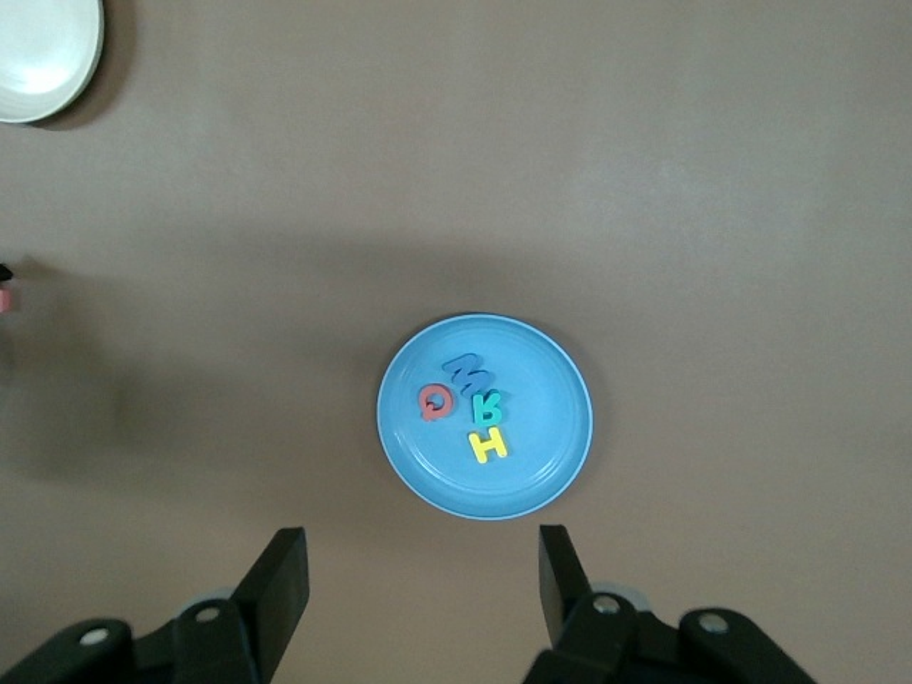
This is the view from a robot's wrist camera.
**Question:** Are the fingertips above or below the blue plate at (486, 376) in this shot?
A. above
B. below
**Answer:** B

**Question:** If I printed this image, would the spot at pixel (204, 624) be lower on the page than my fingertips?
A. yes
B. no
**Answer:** A

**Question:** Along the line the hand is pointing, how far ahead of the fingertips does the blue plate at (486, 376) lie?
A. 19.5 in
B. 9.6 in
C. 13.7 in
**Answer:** C

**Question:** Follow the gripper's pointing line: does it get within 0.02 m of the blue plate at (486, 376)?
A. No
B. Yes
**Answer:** A

